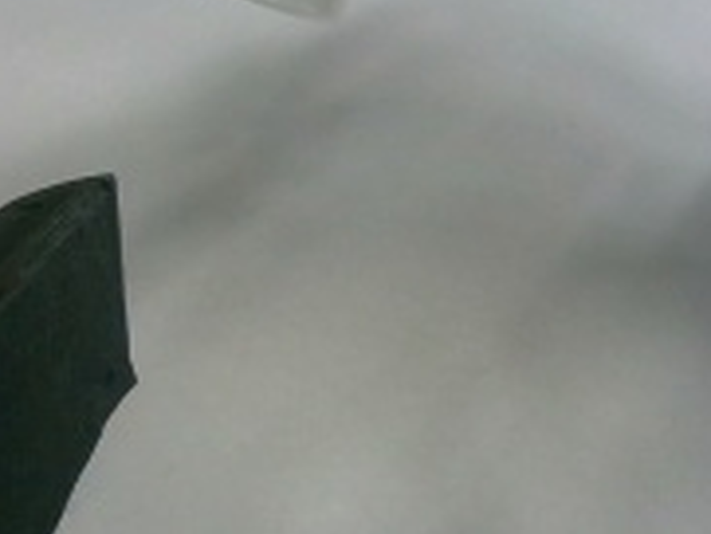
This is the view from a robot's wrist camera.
Q: Which of pixel 559,484 and pixel 300,25 is the camera farther from?
A: pixel 300,25
Q: Estimate how far from the lens pixel 190,68 is. Report lengths in cm.
A: 29.6
Q: Quick one: depth of pixel 190,162, in cm?
A: 26.0
